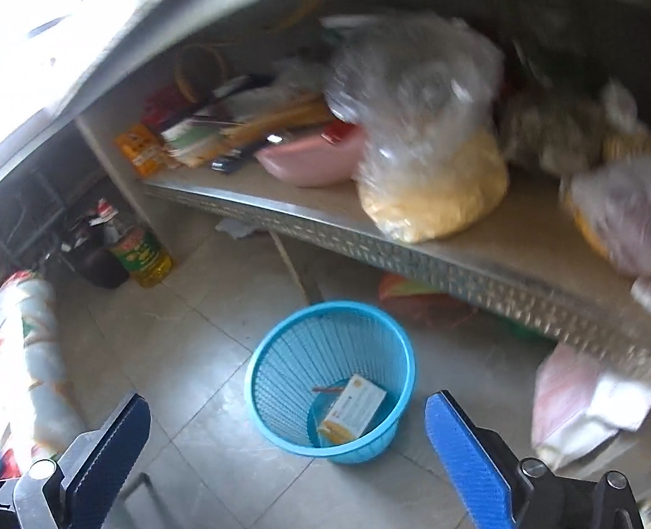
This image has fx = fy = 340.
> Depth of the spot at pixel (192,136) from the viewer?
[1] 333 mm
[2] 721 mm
[2] 721 mm
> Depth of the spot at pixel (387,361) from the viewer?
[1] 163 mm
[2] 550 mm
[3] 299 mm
[2] 550 mm
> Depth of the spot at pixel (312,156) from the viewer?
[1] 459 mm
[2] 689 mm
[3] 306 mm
[1] 459 mm
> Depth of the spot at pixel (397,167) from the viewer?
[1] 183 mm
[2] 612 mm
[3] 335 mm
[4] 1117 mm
[3] 335 mm
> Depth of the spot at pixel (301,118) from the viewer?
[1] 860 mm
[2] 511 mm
[2] 511 mm
